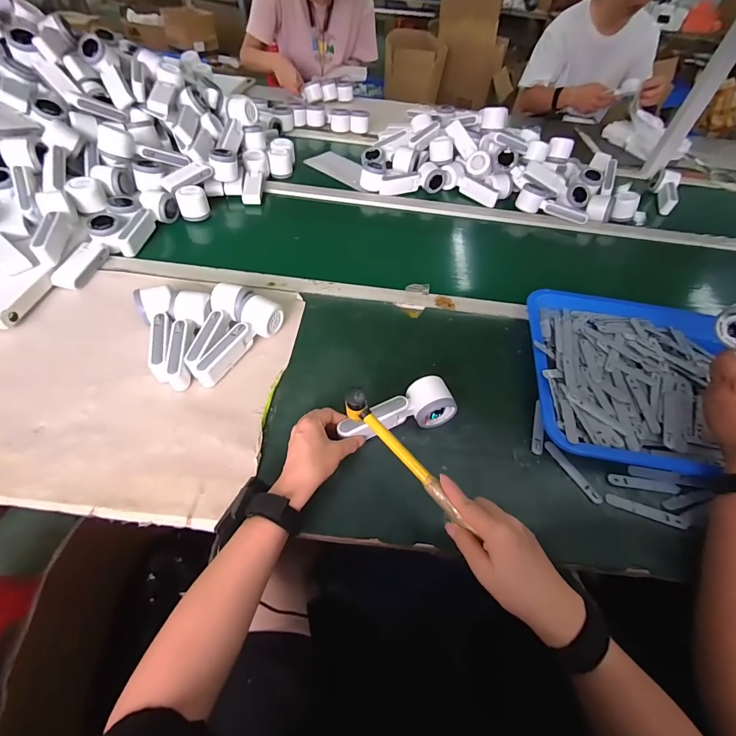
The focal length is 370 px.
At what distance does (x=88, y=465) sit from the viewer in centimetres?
46.0

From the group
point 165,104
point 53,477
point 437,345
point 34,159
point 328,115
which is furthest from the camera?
point 328,115

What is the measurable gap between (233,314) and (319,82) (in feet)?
3.853

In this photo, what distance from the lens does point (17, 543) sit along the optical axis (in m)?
1.204

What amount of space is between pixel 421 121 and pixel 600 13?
1.016m

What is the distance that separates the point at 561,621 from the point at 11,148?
3.605ft

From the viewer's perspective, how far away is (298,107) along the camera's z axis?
3.716 ft

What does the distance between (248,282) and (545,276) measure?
1.241 meters

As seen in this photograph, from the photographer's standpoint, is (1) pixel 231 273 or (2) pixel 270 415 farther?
(1) pixel 231 273

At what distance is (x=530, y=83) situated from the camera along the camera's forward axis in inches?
62.79

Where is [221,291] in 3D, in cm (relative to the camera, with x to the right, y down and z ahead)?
(-23.5, -12.3, 59.9)

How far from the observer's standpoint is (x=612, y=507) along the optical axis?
0.483 meters

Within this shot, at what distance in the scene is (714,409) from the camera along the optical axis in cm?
48.1

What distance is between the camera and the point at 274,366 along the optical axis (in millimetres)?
576

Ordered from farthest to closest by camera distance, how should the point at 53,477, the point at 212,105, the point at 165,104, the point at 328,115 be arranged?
the point at 328,115 → the point at 212,105 → the point at 165,104 → the point at 53,477

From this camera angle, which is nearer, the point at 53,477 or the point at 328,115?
the point at 53,477

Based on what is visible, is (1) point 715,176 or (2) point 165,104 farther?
(1) point 715,176

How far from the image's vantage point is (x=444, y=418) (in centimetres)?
52.8

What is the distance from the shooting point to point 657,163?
1088mm

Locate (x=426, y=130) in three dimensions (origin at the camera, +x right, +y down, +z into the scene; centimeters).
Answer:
(15.3, -61.6, 96.6)

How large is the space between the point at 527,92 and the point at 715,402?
62.49 inches

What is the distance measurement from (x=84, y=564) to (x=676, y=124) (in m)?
1.786

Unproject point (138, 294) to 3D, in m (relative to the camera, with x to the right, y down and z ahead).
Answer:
(-0.353, -0.113, 0.574)
